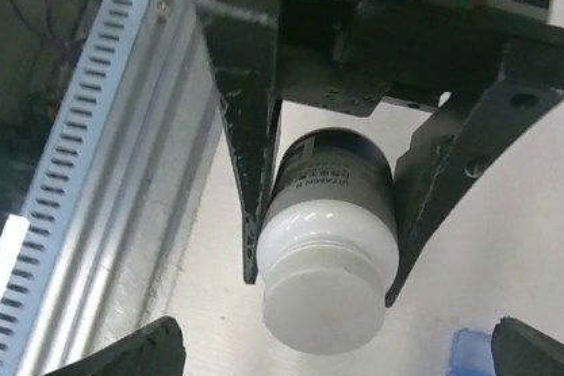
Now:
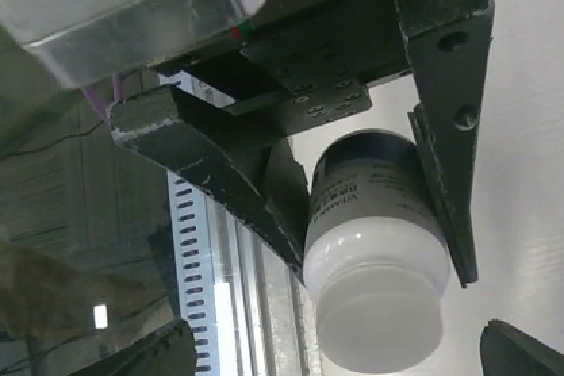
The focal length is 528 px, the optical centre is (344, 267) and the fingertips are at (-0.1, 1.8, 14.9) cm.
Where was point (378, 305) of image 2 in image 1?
[343, 288]
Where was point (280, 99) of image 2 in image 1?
[310, 61]
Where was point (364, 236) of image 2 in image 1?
[350, 220]
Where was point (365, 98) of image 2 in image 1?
[374, 106]
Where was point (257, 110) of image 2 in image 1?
[284, 58]
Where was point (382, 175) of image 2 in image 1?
[371, 177]
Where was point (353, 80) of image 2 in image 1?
[389, 85]
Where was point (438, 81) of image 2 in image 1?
[486, 125]
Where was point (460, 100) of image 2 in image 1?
[483, 150]
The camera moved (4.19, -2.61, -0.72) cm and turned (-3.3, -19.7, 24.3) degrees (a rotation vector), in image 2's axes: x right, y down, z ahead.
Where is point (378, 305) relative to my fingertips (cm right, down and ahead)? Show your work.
Same point in image 1: (343, 288)
Lens distortion: small
Corrected for the turn = (343, 288) rotated by (3.3, 19.7, -24.3) degrees = (529, 217)
Disparity in x = 529 - 378 = 151 px
Pixels from centre = 529 - 344 = 185 px
Depth = (focal length * move right - pixels from centre * move ahead) / disparity = (528 * 4.19 - 185 * (-0.72)) / 151 = (2212.32 - (-133.2)) / 151 = 2345.52 / 151 = 15.5 cm
Right of the camera = (x - centre x) * depth / focal length = (378 - 344) * 15.5 / 528 = 1.0 cm
Down from the camera = (y - centre y) * depth / focal length = (305 - 267) * 15.5 / 528 = 1.1 cm
From the fingertips = (right, down, depth) - fingertips = (1.0, 1.1, 15.5) - (-0.1, 1.8, 14.9) = (1.1, -0.7, 0.6) cm
Between the fingers? maybe
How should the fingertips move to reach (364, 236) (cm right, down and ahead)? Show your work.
Same point in image 1: (350, 220)
Lens distortion: small
Corrected for the turn = (350, 220) rotated by (3.3, 19.7, -24.3) degrees = (506, 148)
Disparity in x = 506 - 364 = 142 px
Pixels from centre = 506 - 344 = 162 px
Depth = (focal length * move right - pixels from centre * move ahead) / disparity = (528 * 4.19 - 162 * (-0.72)) / 142 = (2212.32 - (-116.64)) / 142 = 2328.96 / 142 = 16.4 cm
Right of the camera = (x - centre x) * depth / focal length = (364 - 344) * 16.4 / 528 = 0.6 cm
Down from the camera = (y - centre y) * depth / focal length = (236 - 267) * 16.4 / 528 = -1.0 cm
From the fingertips = (right, down, depth) - fingertips = (0.6, -1.0, 16.4) - (-0.1, 1.8, 14.9) = (0.7, -2.8, 1.5) cm
Between the fingers? no
